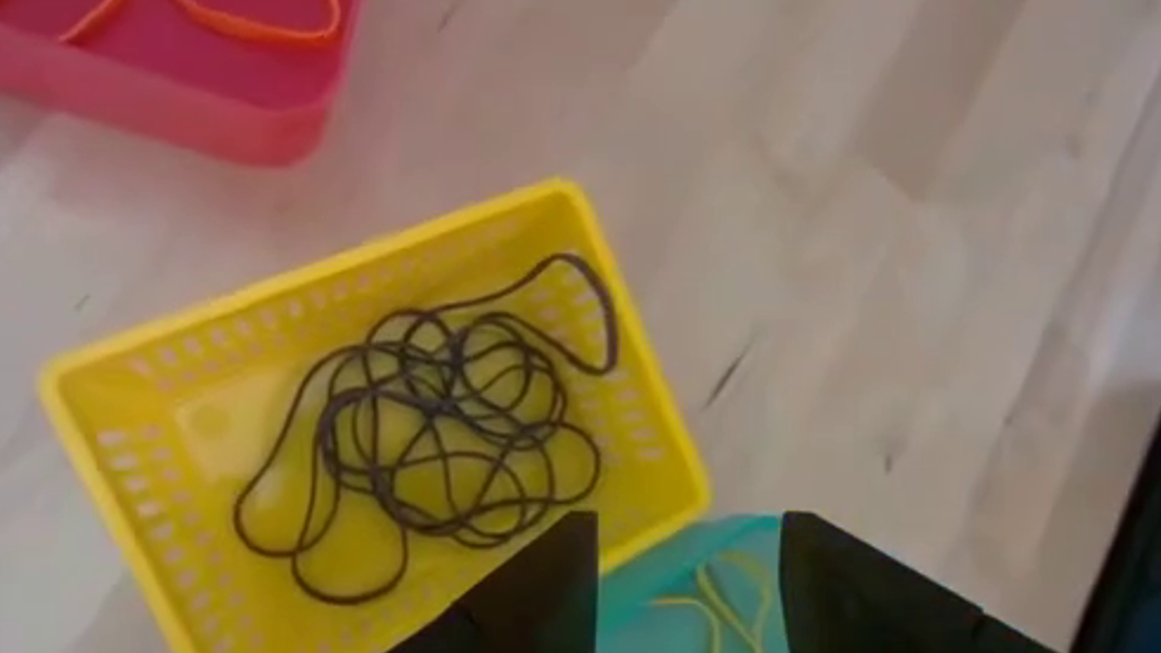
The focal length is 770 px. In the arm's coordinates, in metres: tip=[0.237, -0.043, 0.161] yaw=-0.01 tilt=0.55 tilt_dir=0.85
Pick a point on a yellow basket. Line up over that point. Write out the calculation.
Yellow basket: at (166, 396)
Spot straight below the gripper: (445, 496)
Error right in the picture: about -0.085 m
Error up in the picture: about 0.032 m
Picture right, in the arm's axes = (cos(yaw), sin(yaw)) = (cos(-0.01), sin(-0.01)) = (1.000, -0.010)
Picture up, in the arm's axes = (-sin(yaw), cos(yaw)) = (0.010, 1.000)
Move = error right * picture right + error up * picture up = -0.085 * (1.000, -0.010) + 0.032 * (0.010, 1.000) = (-0.085, 0.033) m
Target = tip + move = (0.237, -0.043) + (-0.085, 0.033) = (0.152, -0.010) m
Distance to move = sqrt((-0.085)^2 + 0.033^2) = 0.091 m
Lined up before the move (within 0.02 m)? 0.091 >= 0.02, so no
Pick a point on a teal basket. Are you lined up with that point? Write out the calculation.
Teal basket: at (653, 639)
Spot straight below the gripper: (445, 496)
Error right in the picture: about 0.081 m
Error up in the picture: about -0.057 m
Picture right, in the arm's axes = (cos(yaw), sin(yaw)) = (cos(-0.01), sin(-0.01)) = (1.000, -0.010)
Picture up, in the arm's axes = (-sin(yaw), cos(yaw)) = (0.010, 1.000)
Move = error right * picture right + error up * picture up = 0.081 * (1.000, -0.010) + (-0.057) * (0.010, 1.000) = (0.080, -0.058) m
Target = tip + move = (0.237, -0.043) + (0.080, -0.058) = (0.317, -0.101) m
Distance to move = sqrt(0.080^2 + (-0.058)^2) = 0.099 m
Lined up (within 0.02 m)? 0.099 >= 0.02, so no
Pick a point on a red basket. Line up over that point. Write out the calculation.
Red basket: at (180, 105)
Spot straight below the gripper: (445, 496)
Error right in the picture: about -0.078 m
Error up in the picture: about 0.105 m
Picture right, in the arm's axes = (cos(yaw), sin(yaw)) = (cos(-0.01), sin(-0.01)) = (1.000, -0.010)
Picture up, in the arm's axes = (-sin(yaw), cos(yaw)) = (0.010, 1.000)
Move = error right * picture right + error up * picture up = -0.078 * (1.000, -0.010) + 0.105 * (0.010, 1.000) = (-0.077, 0.106) m
Target = tip + move = (0.237, -0.043) + (-0.077, 0.106) = (0.160, 0.063) m
Distance to move = sqrt((-0.077)^2 + 0.106^2) = 0.131 m
Lined up before the move (within 0.02 m)? 0.131 >= 0.02, so no
